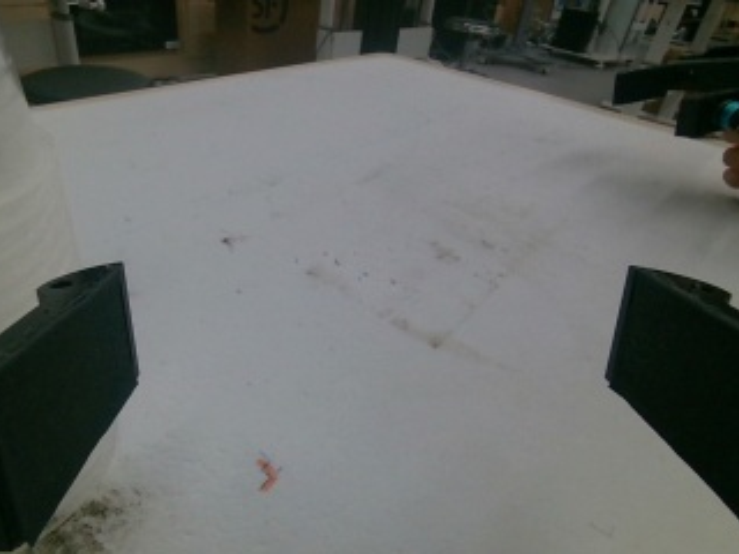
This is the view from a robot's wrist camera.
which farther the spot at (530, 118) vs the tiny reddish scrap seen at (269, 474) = The spot at (530, 118)
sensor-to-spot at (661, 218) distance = 36.3 centimeters
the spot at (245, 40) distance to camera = 231.2 centimeters
